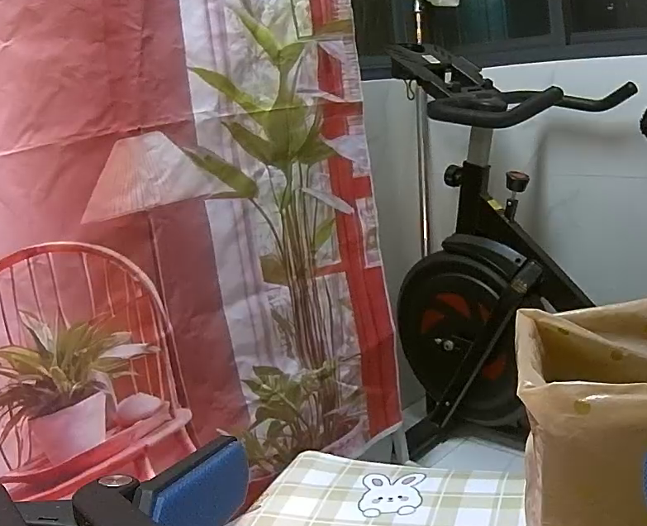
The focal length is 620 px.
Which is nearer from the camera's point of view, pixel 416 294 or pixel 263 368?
pixel 263 368

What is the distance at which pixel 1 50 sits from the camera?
2.719 ft

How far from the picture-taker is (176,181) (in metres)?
1.057

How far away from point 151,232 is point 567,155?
1.150 metres

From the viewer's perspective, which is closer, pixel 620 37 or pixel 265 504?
pixel 265 504

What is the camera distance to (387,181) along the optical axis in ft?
6.325

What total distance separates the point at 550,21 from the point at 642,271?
812mm

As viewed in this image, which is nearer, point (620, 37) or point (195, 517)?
point (195, 517)

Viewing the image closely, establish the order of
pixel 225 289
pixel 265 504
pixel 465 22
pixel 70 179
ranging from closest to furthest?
1. pixel 265 504
2. pixel 70 179
3. pixel 225 289
4. pixel 465 22

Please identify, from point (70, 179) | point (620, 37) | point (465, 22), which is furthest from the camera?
point (465, 22)

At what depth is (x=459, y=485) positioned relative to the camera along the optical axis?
0.641m

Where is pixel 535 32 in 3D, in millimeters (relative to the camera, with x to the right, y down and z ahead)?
(630, -727, 1751)

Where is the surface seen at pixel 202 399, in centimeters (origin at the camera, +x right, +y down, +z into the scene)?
(-23.0, 24.8, 111.9)

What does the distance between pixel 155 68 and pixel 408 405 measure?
1213mm

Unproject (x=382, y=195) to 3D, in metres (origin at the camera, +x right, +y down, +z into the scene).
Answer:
(0.182, -0.210, 1.918)

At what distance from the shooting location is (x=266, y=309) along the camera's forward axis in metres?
1.199

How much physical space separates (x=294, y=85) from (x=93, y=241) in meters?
0.498

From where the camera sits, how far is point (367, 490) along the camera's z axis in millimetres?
676

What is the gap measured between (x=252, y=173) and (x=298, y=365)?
394 millimetres

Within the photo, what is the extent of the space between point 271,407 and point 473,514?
0.678m

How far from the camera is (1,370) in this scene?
0.871 m

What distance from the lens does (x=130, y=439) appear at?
40.42 inches

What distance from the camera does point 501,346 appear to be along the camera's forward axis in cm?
150.6
